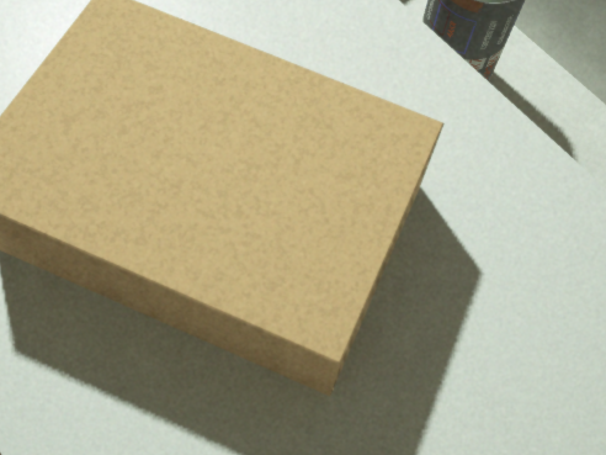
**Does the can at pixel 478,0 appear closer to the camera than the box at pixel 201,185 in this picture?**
No.

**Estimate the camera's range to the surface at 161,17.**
Approx. 337 mm.

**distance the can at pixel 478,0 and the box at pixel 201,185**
Approx. 258 mm.

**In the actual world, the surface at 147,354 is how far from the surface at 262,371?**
Approx. 55 mm.

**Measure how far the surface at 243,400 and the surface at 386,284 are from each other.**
Approx. 90 mm.

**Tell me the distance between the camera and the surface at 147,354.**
Approx. 329 mm.

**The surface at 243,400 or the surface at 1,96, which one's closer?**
The surface at 243,400.

